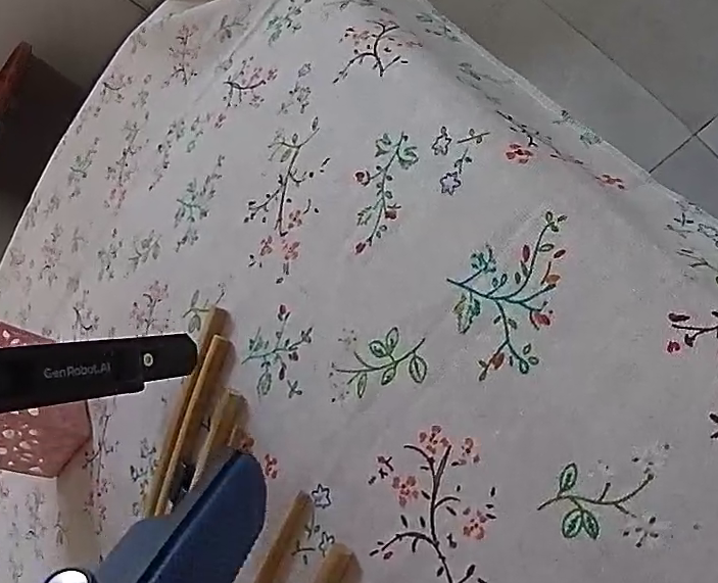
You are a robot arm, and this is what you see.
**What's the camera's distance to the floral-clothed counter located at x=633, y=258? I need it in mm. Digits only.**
177

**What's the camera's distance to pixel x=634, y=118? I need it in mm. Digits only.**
480

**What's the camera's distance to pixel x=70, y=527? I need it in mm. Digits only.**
365

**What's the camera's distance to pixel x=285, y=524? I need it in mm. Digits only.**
234

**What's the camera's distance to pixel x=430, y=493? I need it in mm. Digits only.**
200

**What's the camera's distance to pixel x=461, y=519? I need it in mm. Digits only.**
189

